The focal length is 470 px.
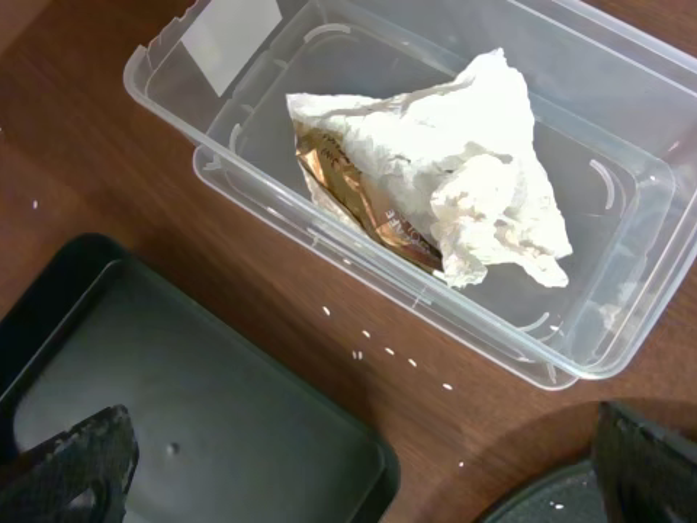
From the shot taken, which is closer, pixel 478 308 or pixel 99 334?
pixel 478 308

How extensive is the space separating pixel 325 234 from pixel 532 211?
149mm

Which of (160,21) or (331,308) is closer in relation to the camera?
(331,308)

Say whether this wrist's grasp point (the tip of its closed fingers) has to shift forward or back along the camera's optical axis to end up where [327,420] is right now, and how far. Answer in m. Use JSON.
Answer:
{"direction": "forward", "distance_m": 0.228}

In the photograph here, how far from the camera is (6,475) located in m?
0.068

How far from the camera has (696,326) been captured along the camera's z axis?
0.317 meters

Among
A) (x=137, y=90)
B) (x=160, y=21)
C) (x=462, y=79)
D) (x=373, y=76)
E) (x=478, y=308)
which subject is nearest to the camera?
(x=478, y=308)

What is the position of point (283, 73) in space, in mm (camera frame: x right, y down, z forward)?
(-53, -155, 390)

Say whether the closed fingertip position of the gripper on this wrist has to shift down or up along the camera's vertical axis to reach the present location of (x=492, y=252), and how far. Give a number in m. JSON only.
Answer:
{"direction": "up", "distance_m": 0.040}

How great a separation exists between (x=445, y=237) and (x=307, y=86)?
7.02 inches

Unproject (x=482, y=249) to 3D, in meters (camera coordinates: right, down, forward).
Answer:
(0.088, -0.008, 0.304)

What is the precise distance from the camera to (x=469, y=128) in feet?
1.121

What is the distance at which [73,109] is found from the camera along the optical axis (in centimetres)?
40.3

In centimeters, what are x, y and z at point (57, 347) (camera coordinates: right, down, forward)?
(-21.4, 6.4, 35.3)

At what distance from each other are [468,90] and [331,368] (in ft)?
0.730

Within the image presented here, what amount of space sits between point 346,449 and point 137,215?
0.237 meters

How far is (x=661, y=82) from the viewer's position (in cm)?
26.5

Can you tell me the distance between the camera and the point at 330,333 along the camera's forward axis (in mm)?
339

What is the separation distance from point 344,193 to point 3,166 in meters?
0.292

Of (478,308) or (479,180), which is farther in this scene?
(479,180)

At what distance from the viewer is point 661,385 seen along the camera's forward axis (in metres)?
0.310

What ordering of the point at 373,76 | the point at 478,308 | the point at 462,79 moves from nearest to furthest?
the point at 478,308, the point at 462,79, the point at 373,76

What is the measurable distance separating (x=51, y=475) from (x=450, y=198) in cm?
28.5

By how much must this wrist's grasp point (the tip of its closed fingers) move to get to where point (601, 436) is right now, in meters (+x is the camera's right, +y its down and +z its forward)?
(0.047, 0.001, -0.005)

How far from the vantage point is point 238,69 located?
367 mm

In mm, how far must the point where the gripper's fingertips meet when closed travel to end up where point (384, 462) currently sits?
241

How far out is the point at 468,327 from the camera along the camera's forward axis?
1.076 ft
